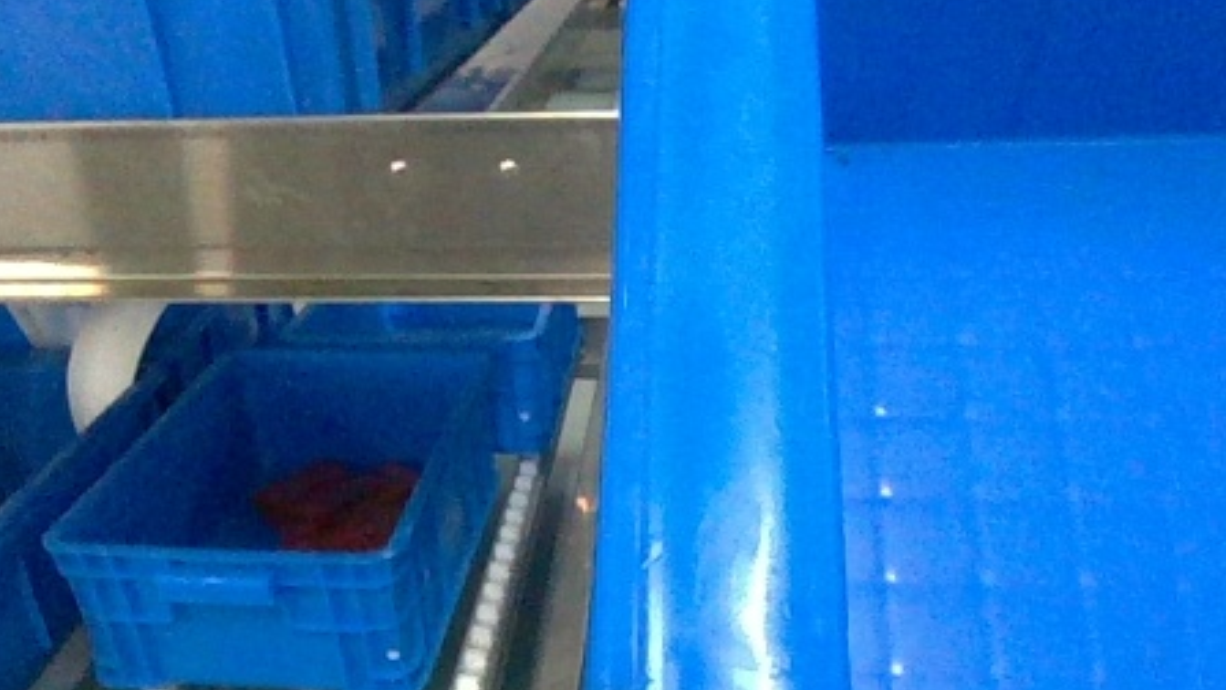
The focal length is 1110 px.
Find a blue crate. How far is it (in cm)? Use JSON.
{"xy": [187, 590], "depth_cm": 91.0}
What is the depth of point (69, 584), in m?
0.909
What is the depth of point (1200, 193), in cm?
28.6
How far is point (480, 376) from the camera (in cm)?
106.0
